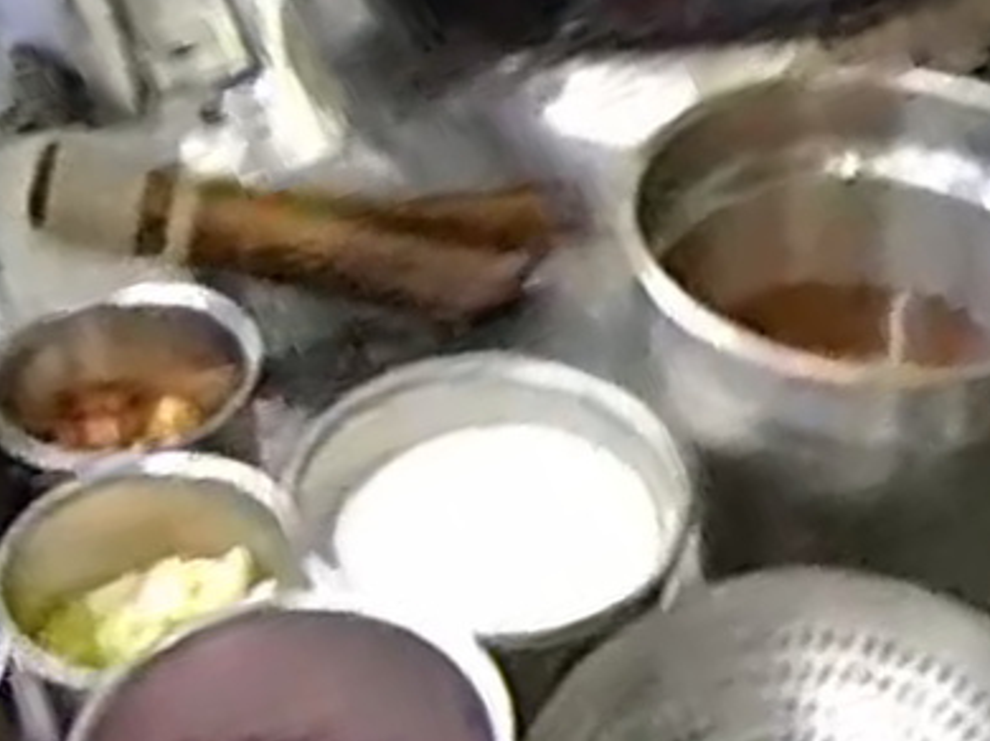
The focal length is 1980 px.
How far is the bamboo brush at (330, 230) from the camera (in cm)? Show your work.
Edge pixels: (21, 198), (545, 257)
True size across the view ≈ 30.6 cm
Apparent size = √((545 - 21)² + (257 - 198)²) = 527 px
Depth = focal length · true size / apparent size = 1980 · 30.6 / 527 = 115.0 cm
